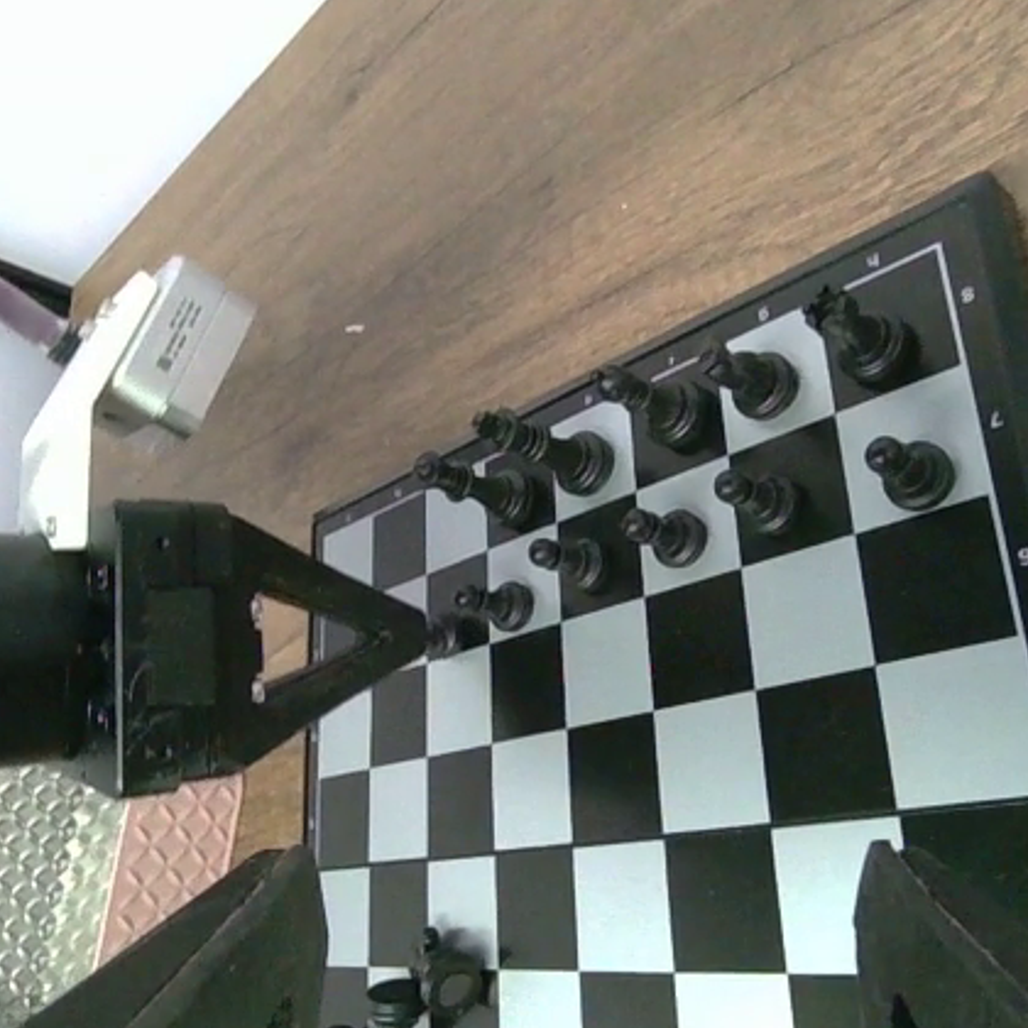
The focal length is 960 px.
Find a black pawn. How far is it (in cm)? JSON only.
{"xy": [916, 473], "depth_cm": 20.8}
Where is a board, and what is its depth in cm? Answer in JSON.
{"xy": [630, 796], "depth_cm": 25.3}
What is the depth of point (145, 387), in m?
0.229
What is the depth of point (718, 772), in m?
0.236
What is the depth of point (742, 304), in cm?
26.1
